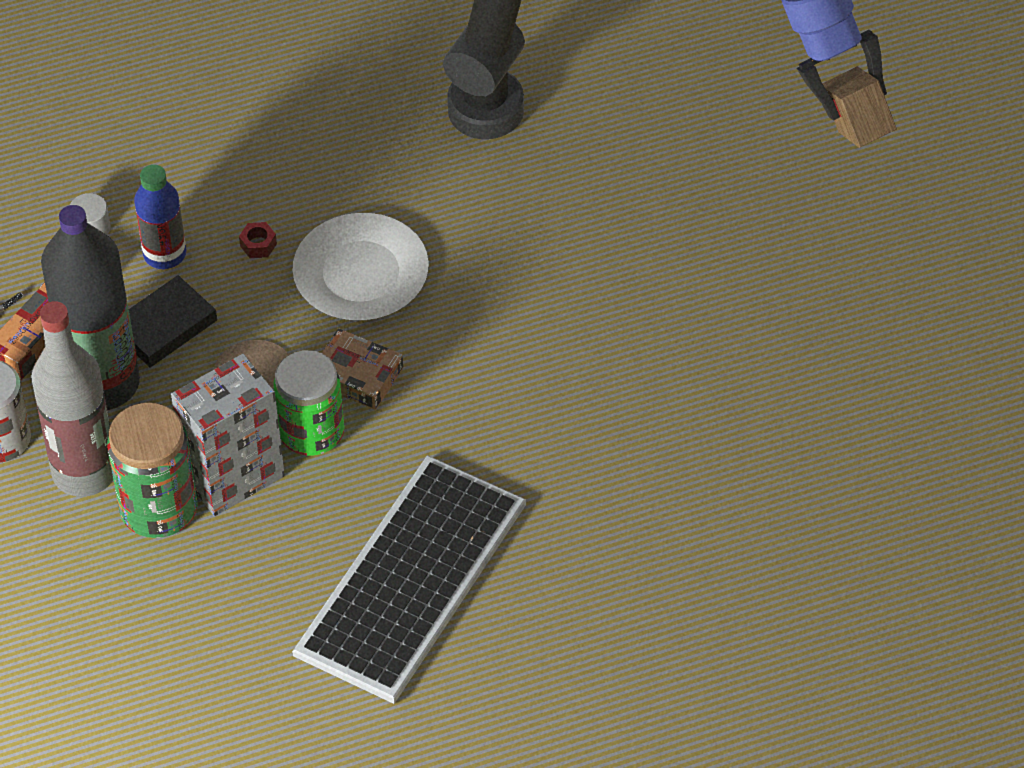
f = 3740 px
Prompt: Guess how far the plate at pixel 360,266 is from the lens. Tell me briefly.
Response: The plate at pixel 360,266 sits about 14.7 ft away.

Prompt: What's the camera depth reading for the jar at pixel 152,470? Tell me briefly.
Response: Close to 13.6 ft.

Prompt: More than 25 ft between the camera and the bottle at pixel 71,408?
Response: No

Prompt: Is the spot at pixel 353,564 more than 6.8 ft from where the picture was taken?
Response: Yes

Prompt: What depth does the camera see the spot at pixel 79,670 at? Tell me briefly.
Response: 13.6 ft, roughly.

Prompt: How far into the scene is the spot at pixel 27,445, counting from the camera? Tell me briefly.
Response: I'd say 14.2 ft.

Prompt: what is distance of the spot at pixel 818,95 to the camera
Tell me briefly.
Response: That's 13.9 ft.

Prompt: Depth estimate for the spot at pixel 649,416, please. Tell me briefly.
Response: About 14.2 ft.

